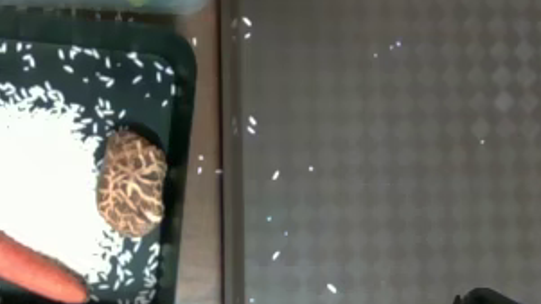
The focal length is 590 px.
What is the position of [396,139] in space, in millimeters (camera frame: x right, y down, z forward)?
(80, -9, 402)

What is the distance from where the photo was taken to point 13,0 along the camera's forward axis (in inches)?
13.11

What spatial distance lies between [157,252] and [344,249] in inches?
4.70

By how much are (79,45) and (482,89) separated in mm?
270

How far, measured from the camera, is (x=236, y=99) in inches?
14.90

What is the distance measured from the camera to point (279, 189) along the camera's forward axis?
0.38 m

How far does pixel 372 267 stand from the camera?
1.291 feet

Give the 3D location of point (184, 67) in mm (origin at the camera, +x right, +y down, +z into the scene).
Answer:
(-56, -54, 369)

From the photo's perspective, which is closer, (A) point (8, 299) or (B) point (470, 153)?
(A) point (8, 299)

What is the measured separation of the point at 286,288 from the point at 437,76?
0.17m

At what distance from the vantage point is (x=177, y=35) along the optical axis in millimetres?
361

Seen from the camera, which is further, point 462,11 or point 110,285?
point 462,11

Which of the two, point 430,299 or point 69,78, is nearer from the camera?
point 69,78

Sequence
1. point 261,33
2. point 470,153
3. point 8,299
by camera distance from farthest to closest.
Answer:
point 470,153 > point 261,33 > point 8,299

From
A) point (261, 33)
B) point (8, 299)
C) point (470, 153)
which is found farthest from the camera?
point (470, 153)

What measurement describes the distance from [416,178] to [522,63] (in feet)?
0.36

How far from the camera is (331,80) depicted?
0.39 metres

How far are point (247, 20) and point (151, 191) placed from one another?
0.13 meters

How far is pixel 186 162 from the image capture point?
364 mm

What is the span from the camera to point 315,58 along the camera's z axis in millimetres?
393

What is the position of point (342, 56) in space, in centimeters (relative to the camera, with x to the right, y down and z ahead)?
(4.6, -6.4, 39.7)

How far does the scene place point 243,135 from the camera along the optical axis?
379 mm

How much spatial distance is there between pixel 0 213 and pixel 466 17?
0.33 meters
